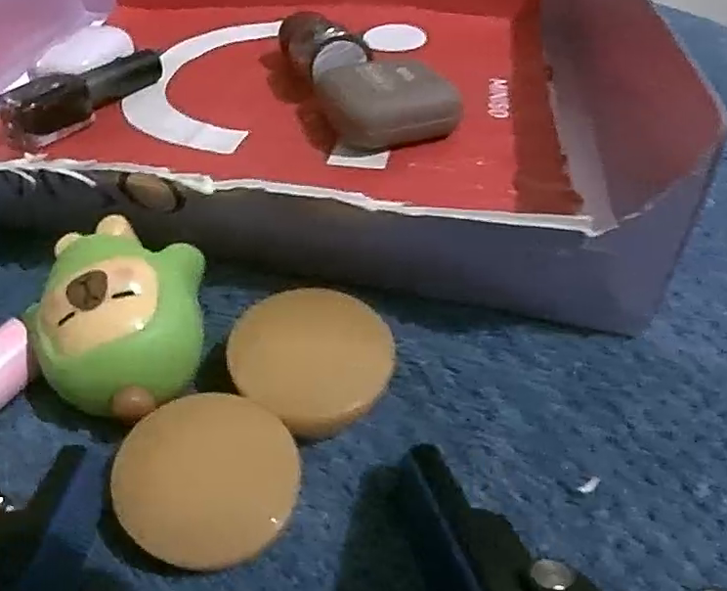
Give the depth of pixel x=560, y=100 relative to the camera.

It's about 24.9 centimeters away.

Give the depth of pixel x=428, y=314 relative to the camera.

It's about 16.2 centimeters away.

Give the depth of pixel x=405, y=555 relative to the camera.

It's about 11.6 centimeters away.

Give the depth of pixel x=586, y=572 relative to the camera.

It's about 11.4 centimeters away.

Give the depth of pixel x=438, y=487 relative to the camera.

It's about 10.3 centimeters away.

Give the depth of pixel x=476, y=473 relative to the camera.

It's about 13.0 centimeters away.

